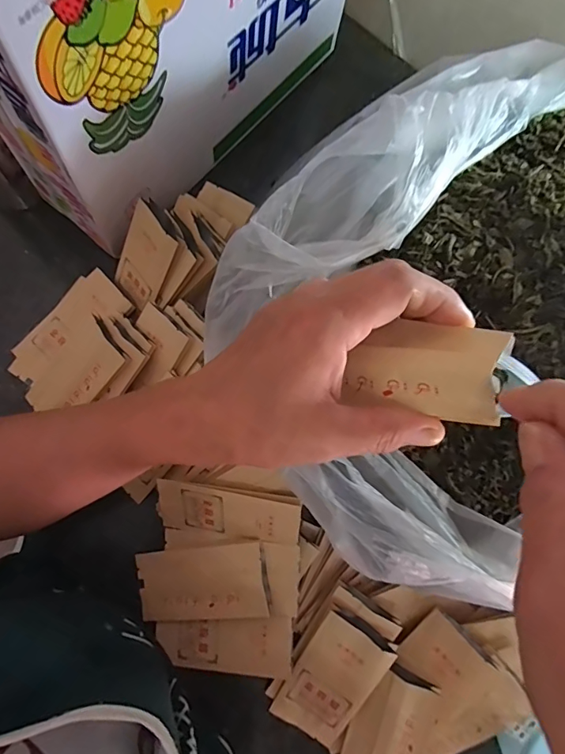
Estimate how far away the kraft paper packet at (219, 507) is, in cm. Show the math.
Edge pixels: (157, 501), (300, 524)
Real size ≈ 11.0 cm
Apparent size = √((300 − 157)² + (524 − 501)²) = 145 px
Focal length ≈ 450 px
Depth = focal length × real size ÷ apparent size = 450 × 11.0 ÷ 145 = 34.1 cm
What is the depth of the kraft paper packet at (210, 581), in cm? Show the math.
Edge pixels: (140, 593), (263, 578)
Real size ≈ 9.7 cm
Apparent size = √((263 − 140)² + (593 − 578)²) = 124 px
Depth = focal length × real size ÷ apparent size = 450 × 9.7 ÷ 124 = 35.2 cm
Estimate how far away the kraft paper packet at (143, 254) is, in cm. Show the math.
Edge pixels: (165, 210), (134, 305)
Real size ≈ 8.4 cm
Apparent size = √((165 − 134)² + (305 − 210)²) = 100 px
Depth = focal length × real size ÷ apparent size = 450 × 8.4 ÷ 100 = 37.8 cm
